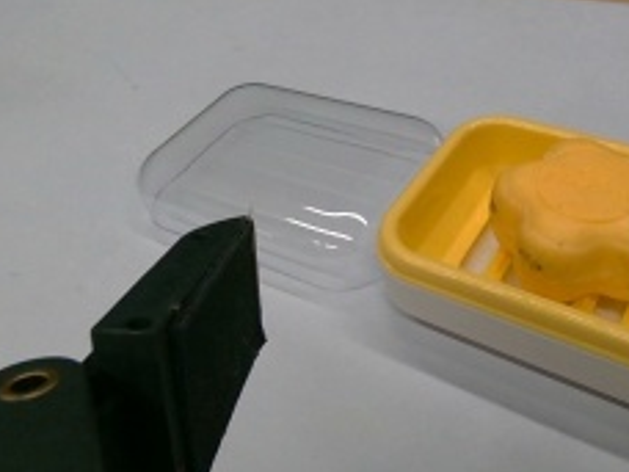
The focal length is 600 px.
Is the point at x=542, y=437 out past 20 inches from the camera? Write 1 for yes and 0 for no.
0
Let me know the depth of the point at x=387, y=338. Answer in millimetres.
It's about 221 millimetres away.
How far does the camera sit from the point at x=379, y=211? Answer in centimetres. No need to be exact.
The camera is 27 centimetres from the point at x=379, y=211.
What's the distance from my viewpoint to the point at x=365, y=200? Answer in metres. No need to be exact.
0.28 metres, roughly.
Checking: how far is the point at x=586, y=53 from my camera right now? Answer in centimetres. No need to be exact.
The camera is 33 centimetres from the point at x=586, y=53.
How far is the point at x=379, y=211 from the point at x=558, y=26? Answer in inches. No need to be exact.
About 8 inches, straight-line.
